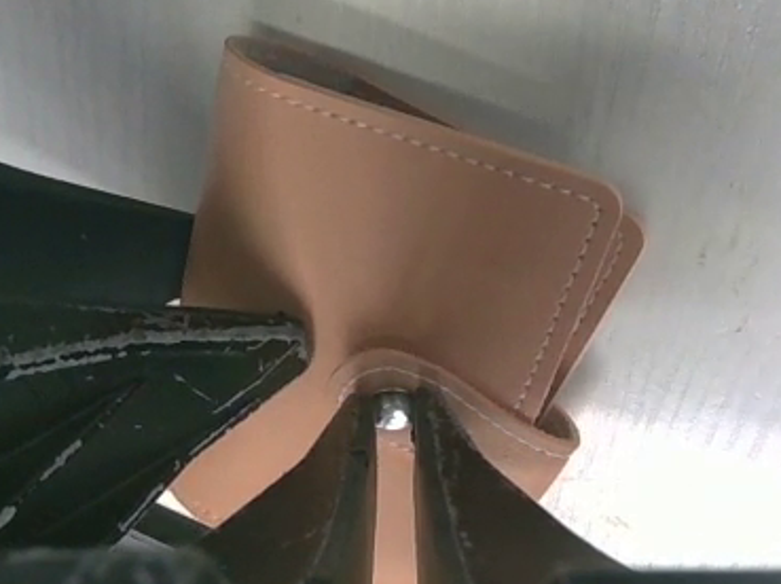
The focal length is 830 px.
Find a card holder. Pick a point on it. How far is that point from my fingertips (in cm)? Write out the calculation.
Where the fingertips would meet: pixel (394, 407), depth ≈ 14.9 cm
Card holder: pixel (401, 225), depth ≈ 13.6 cm
Ahead = object depth − fingertip depth = 13.6 − 14.9 = -1.3 cm
Right of the fingertips ≈ 0.1 cm
Down from the fingertips ≈ -3.1 cm
Straight-line distance = √(ahead² + right² + down²) = √((-1.3)² + 0.1² + (-3.1)²) = 3.4 cm
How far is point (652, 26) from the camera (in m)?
0.12
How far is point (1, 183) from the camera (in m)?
0.14
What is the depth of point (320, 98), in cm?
13.2
